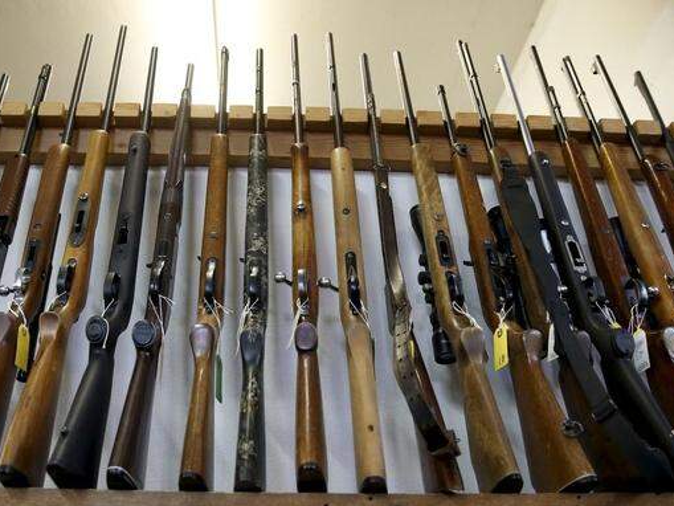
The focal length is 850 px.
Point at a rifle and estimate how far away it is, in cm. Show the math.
Position in the image: (60, 315)
Edge pixels: (16, 486), (123, 25)
Span in pixels = √((123 - 16)² + (486 - 25)²) = 473 px
Physical span ≈ 99.8 cm
Depth = focal length × physical span / span in pixels = 850 × 99.8 / 473 = 179.3 cm
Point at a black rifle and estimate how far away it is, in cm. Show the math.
Position in the image: (254, 303)
Edge pixels: (250, 490), (258, 49)
Span in pixels = √((258 - 250)² + (490 - 49)²) = 441 px
Physical span ≈ 98.6 cm
Depth = focal length × physical span / span in pixels = 850 × 98.6 / 441 = 190.0 cm
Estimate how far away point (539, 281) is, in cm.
196.3
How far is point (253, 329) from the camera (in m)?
1.877
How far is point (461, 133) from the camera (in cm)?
254.8
